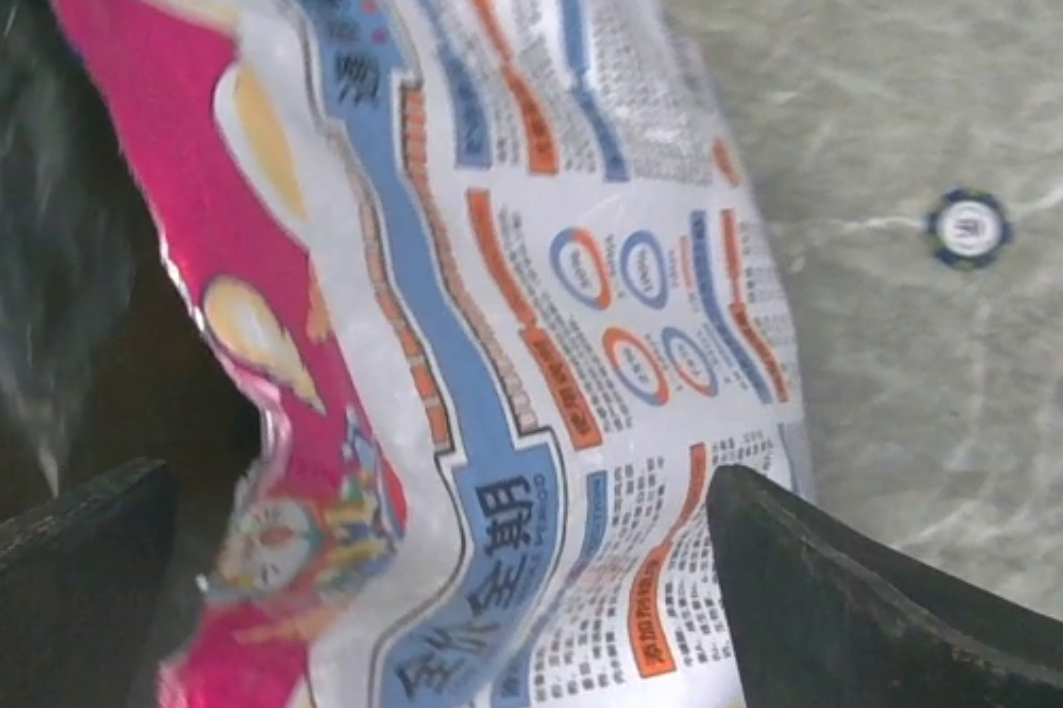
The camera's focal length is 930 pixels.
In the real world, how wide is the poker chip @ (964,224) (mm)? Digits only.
38
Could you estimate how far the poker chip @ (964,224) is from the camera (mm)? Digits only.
447
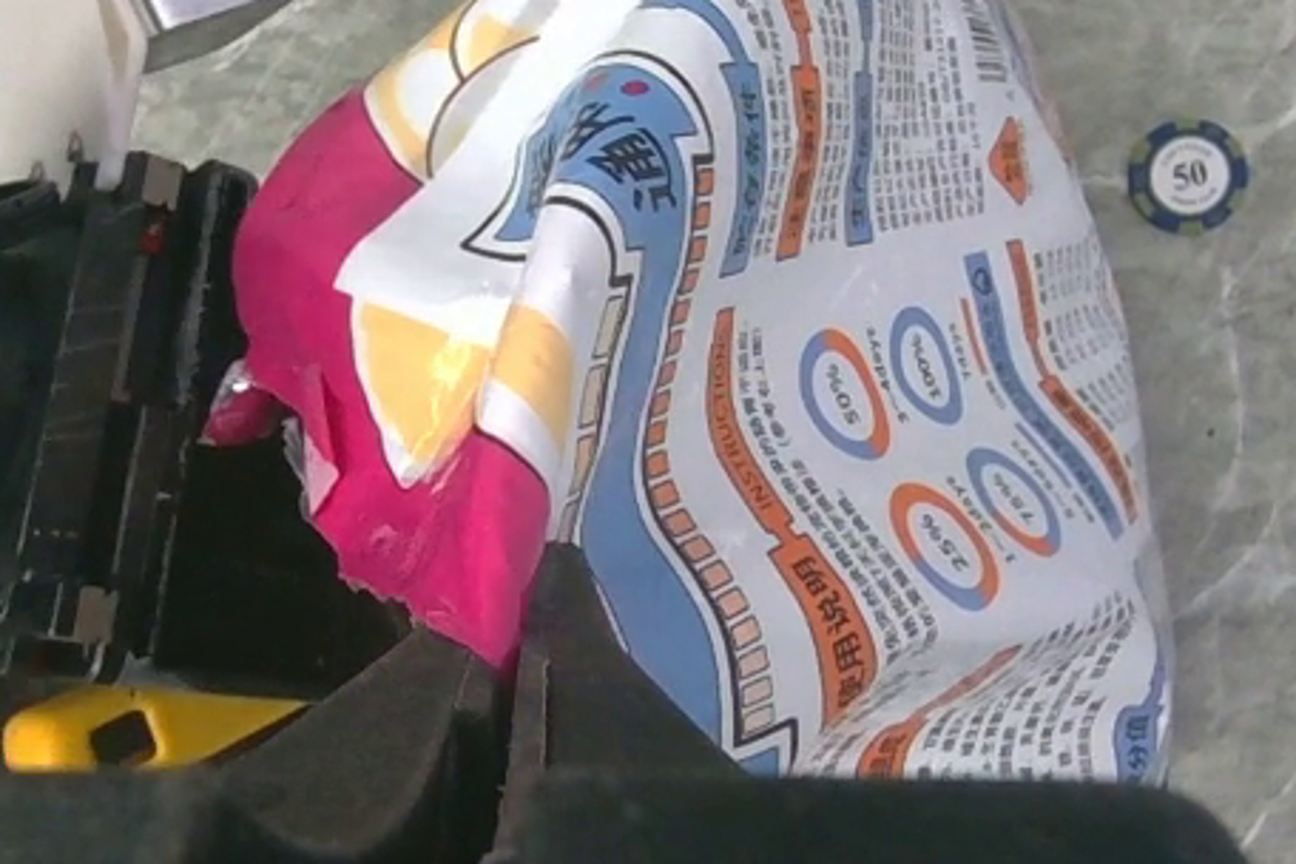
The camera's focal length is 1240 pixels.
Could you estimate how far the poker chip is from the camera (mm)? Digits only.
427
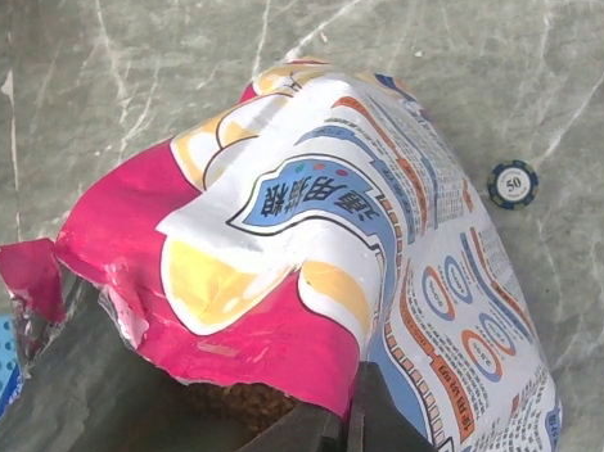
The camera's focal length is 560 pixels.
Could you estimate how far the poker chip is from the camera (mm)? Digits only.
449
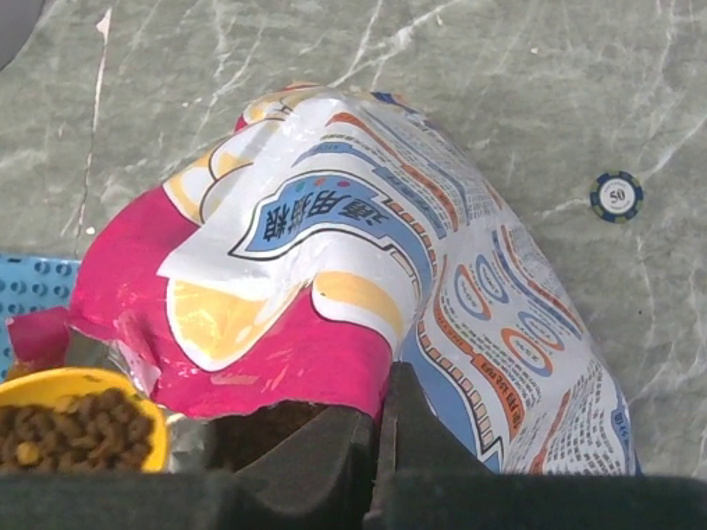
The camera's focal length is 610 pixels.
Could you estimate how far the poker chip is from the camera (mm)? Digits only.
462
